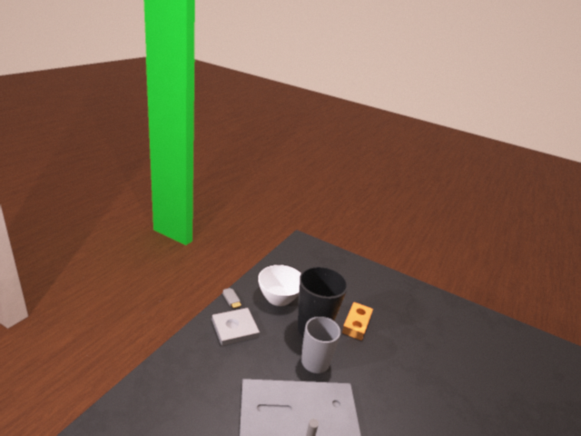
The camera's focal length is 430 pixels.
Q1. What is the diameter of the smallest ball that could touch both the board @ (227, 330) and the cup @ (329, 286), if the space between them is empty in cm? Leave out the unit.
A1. 6.9

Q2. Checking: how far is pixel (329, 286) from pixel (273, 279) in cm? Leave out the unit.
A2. 13.3

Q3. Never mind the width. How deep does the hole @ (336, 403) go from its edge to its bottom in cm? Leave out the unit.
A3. 0.3

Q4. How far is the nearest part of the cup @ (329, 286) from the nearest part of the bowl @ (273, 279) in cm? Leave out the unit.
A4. 2.1

